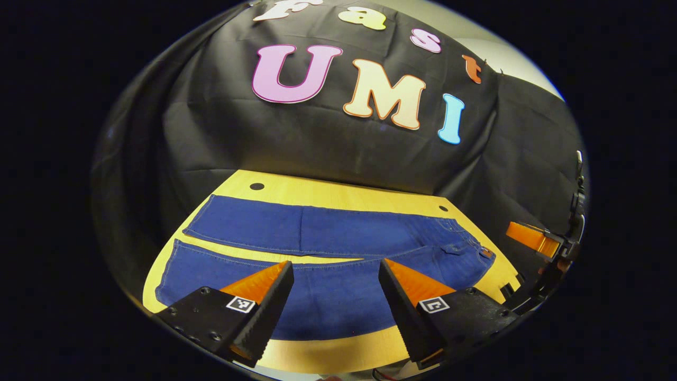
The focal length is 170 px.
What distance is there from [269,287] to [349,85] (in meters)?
0.563

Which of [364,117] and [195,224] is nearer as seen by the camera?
[195,224]

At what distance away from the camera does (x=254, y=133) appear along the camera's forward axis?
0.480m

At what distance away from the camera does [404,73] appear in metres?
0.395

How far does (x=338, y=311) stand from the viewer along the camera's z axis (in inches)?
8.24

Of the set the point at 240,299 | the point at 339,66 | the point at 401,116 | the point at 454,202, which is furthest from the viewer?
the point at 454,202

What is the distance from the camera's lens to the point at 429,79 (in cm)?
40.5

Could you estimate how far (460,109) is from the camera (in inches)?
18.74

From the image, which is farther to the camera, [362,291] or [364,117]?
[364,117]

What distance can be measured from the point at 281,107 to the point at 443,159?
2.193ft

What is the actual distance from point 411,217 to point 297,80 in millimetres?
625

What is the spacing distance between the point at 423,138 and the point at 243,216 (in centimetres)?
66.2

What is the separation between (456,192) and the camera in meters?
0.731

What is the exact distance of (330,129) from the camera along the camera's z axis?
0.508 meters

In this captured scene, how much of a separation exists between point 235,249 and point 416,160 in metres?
0.672

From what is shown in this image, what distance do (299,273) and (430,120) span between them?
2.226ft

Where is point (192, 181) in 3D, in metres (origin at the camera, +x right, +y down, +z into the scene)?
(-0.574, -0.058, 0.487)

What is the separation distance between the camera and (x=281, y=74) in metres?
0.372

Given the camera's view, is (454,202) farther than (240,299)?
Yes

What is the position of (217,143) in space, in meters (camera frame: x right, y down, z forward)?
(-0.427, -0.203, 0.465)

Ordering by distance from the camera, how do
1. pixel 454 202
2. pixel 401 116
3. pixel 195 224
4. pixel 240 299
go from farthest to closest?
pixel 454 202 → pixel 401 116 → pixel 195 224 → pixel 240 299

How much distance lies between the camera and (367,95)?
1.459ft

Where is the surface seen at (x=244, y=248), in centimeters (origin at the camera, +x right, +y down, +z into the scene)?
(-18.9, 12.6, 29.1)
